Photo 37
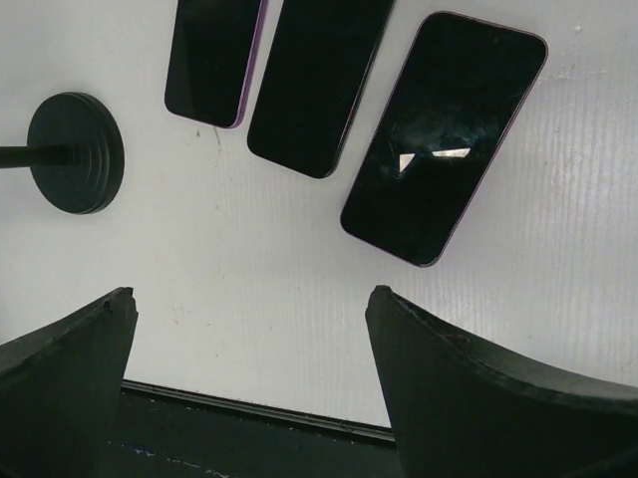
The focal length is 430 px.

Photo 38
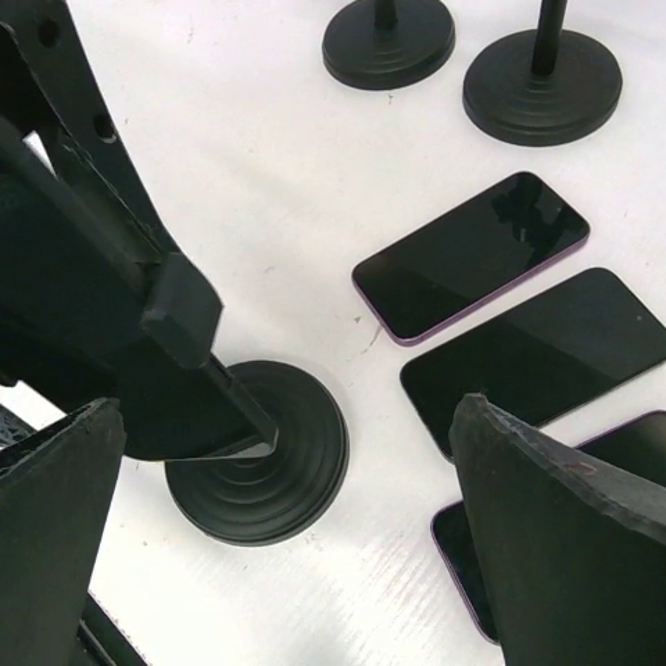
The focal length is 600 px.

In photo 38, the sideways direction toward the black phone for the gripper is right.
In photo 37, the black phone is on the left.
